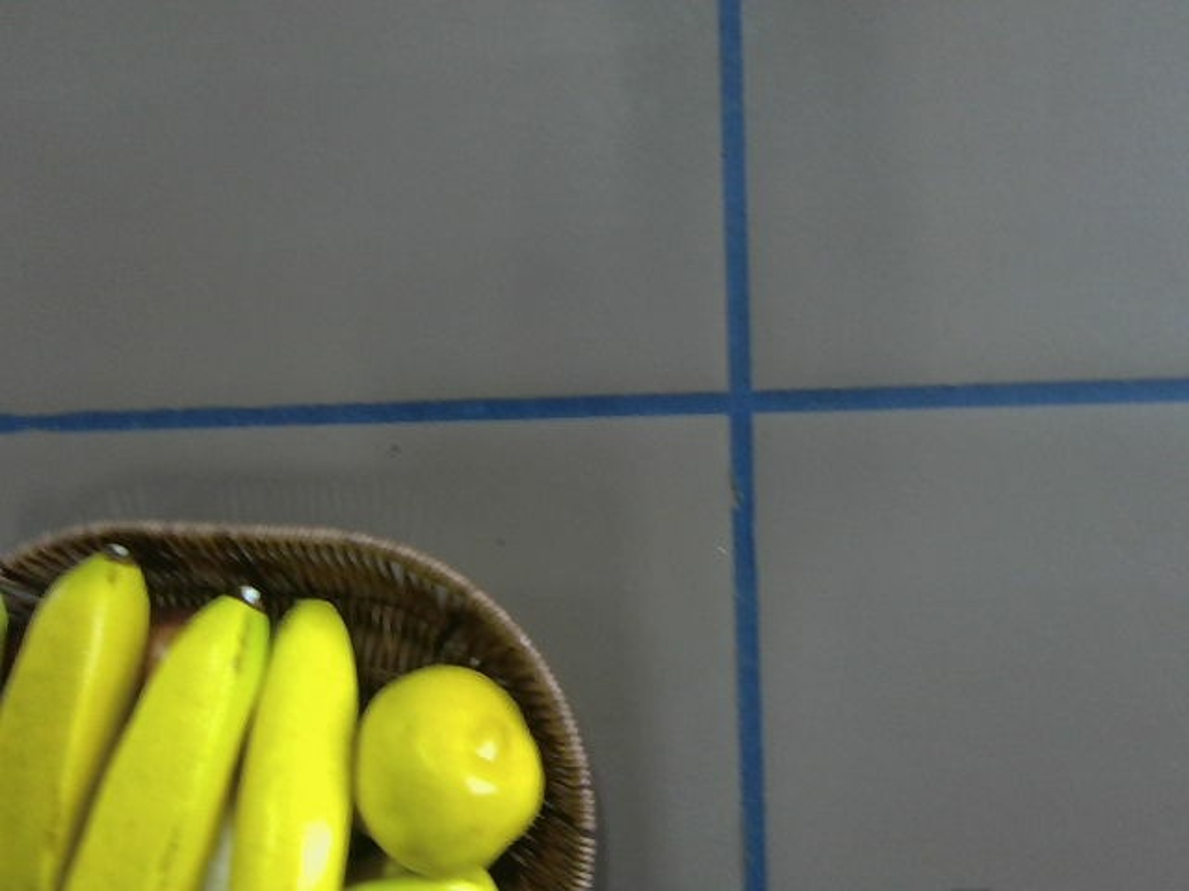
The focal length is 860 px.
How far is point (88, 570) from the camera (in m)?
0.338
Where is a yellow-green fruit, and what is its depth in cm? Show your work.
Position in the image: (155, 817)
Opposite edges: (124, 735), (233, 772)
Size in the image = sqrt((233 - 124)**2 + (772 - 735)**2) = 115 px
True size ~ 4.1 cm
Depth = focal length * true size / size in the image = 860 * 4.1 / 115 = 30.7 cm
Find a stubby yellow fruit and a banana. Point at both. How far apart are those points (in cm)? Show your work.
Stubby yellow fruit: at (448, 760), depth ~ 31.8 cm
Banana: at (290, 839), depth ~ 30.8 cm
Offset in the image plane ~ 6.0 cm
Depth offset = 31.8 - 30.8 = 1.0 cm
Distance = sqrt(offset in the image plane**2 + depth offset**2) = sqrt(6.0**2 + 1.0**2) = 6.1 cm
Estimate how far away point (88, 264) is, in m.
0.421
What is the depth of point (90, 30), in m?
0.424
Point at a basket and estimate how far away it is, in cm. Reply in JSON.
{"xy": [411, 611], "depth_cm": 38.3}
